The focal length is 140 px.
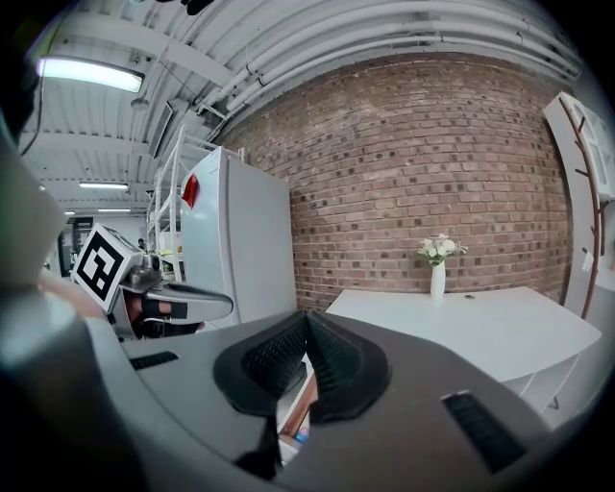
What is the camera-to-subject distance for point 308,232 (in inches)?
40.97

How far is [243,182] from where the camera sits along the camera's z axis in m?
0.66

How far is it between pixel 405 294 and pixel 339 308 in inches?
16.41

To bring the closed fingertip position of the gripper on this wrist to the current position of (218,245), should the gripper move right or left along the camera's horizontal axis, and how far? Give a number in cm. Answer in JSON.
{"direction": "left", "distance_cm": 35.6}

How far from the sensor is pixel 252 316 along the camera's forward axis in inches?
26.37

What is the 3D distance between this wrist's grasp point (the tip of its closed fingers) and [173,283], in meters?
0.19

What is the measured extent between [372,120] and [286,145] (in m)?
0.69

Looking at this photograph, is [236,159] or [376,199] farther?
[376,199]

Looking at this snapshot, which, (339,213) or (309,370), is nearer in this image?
(309,370)

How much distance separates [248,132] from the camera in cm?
135.1

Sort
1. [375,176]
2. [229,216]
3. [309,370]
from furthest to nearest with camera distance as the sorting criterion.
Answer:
[375,176] > [229,216] > [309,370]

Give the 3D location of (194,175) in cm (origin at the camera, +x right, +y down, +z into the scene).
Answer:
(-60.9, -36.9, 63.6)

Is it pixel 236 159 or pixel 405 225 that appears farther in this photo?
pixel 405 225

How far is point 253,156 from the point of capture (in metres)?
1.31

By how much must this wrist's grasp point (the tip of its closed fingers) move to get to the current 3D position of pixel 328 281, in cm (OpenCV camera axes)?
(14.9, 20.4, 88.5)

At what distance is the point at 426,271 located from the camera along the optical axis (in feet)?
2.28

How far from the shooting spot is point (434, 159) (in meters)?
0.62

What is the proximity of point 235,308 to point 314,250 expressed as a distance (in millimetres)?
623

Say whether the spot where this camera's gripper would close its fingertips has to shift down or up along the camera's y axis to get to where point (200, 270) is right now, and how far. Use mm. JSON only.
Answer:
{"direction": "down", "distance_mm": 85}

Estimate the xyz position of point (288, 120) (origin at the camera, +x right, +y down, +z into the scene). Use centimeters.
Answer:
(-16.8, -110.0, 108.3)

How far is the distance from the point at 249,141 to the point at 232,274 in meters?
1.47

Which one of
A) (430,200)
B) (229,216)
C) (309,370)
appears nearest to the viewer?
(309,370)

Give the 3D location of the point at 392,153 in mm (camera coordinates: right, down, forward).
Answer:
(513, -548, 735)

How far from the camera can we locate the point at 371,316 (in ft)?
1.89

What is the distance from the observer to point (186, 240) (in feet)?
2.38

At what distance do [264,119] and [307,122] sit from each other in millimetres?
592

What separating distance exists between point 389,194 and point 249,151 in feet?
4.61
